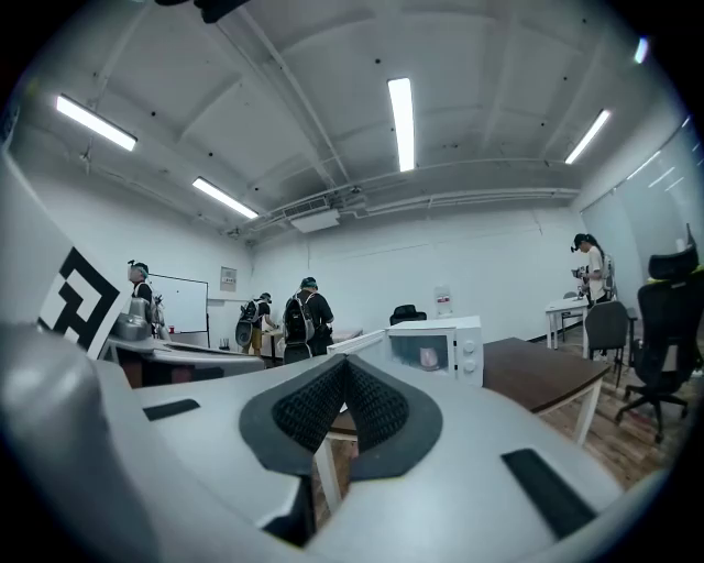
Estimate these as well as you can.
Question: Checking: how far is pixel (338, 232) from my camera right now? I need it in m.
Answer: 3.51 meters

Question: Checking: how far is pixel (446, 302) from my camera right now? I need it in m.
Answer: 2.56 meters

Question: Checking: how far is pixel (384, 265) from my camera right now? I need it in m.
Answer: 3.08 meters

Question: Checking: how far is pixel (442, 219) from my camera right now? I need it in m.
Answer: 2.87 meters

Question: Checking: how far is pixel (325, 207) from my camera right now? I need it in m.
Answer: 2.76 meters

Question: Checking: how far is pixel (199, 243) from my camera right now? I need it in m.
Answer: 2.79 meters

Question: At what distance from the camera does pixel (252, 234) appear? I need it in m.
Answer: 3.95 meters

